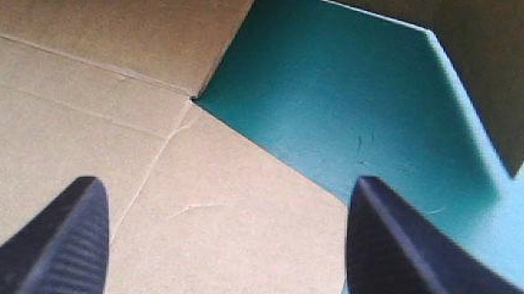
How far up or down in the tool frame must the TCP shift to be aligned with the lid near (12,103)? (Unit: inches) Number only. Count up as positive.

-2.3

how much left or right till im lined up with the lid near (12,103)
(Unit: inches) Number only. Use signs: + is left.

4.3

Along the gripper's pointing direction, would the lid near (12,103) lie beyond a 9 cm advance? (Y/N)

Y.

